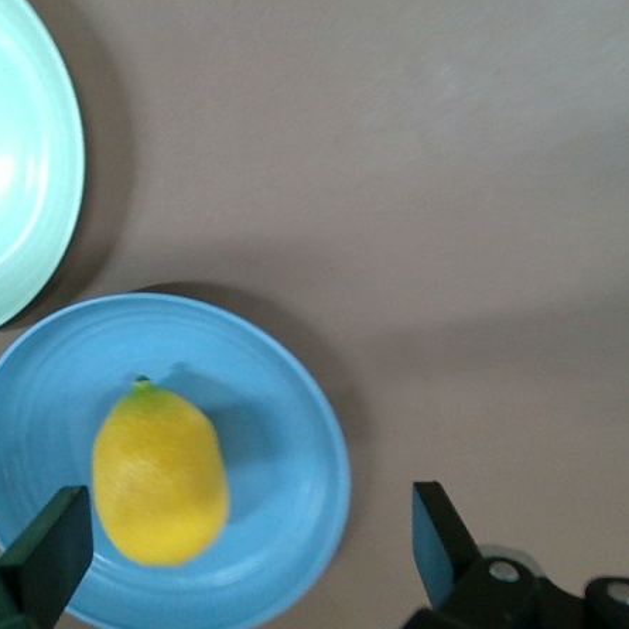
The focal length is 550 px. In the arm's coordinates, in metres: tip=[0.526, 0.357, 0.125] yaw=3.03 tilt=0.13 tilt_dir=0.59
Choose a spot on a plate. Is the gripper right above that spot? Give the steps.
Plate: at (272, 419)
Going straight down, the gripper lands at: (285, 373)
Offset right in the picture: about -0.007 m
Offset up in the picture: about -0.026 m
Picture right, in the arm's axes = (cos(yaw), sin(yaw)) = (cos(3.03), sin(3.03)) = (-0.994, 0.111)
Picture up, in the arm's axes = (-sin(yaw), cos(yaw)) = (-0.111, -0.994)
Move = offset right * picture right + offset up * picture up = -0.007 * (-0.994, 0.111) + (-0.026) * (-0.111, -0.994) = (0.010, 0.025) m
New position = tip + move = (0.526, 0.357) + (0.010, 0.025) = (0.536, 0.382) m
Length of the move = sqrt(0.010^2 + 0.025^2) = 0.027 m
Lined up (within 0.02 m)? 0.027 >= 0.02, so no
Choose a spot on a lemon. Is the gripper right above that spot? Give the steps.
Lemon: at (159, 477)
Going straight down, the gripper lands at: (285, 373)
Offset right in the picture: about -0.051 m
Offset up in the picture: about -0.033 m
Picture right, in the arm's axes = (cos(yaw), sin(yaw)) = (cos(3.03), sin(3.03)) = (-0.994, 0.111)
Picture up, in the arm's axes = (-sin(yaw), cos(yaw)) = (-0.111, -0.994)
Move = offset right * picture right + offset up * picture up = -0.051 * (-0.994, 0.111) + (-0.033) * (-0.111, -0.994) = (0.054, 0.027) m
New position = tip + move = (0.526, 0.357) + (0.054, 0.027) = (0.580, 0.384) m
Length of the move = sqrt(0.054^2 + 0.027^2) = 0.060 m
Lined up (within 0.02 m)? 0.060 >= 0.02, so no
